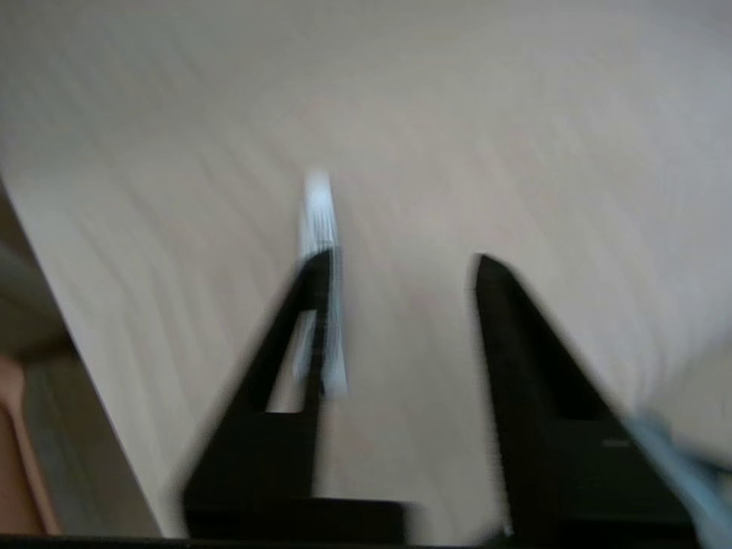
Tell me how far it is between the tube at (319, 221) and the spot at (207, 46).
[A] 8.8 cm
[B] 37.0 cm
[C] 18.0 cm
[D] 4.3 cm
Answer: [A]
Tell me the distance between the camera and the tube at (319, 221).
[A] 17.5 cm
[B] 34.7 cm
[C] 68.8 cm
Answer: [A]
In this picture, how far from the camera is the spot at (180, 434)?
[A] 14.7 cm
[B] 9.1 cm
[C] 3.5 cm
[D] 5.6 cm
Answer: [A]
